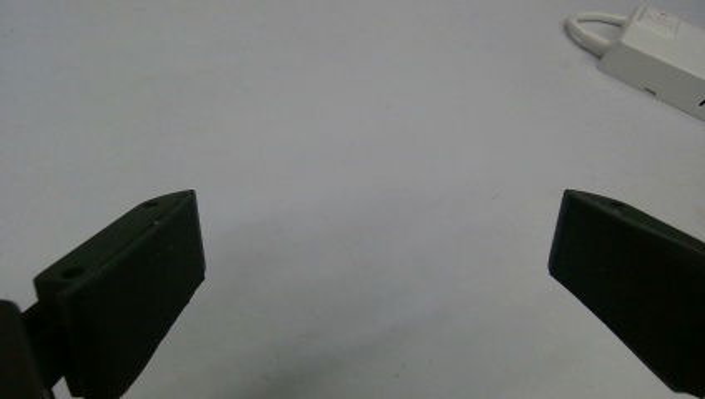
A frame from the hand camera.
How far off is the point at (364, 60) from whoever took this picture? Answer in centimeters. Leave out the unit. 23.3
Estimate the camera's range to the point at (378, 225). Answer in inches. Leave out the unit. 6.4
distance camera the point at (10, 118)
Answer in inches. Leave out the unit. 6.4
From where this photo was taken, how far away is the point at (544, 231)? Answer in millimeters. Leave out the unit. 177
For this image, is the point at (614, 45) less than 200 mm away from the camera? Nope.
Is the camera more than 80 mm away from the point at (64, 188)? Yep.
